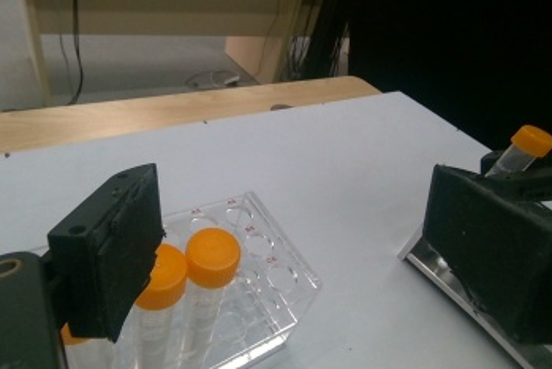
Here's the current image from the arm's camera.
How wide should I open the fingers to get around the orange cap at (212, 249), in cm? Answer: 1.9 centimeters
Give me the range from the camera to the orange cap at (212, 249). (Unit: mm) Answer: 129 millimeters
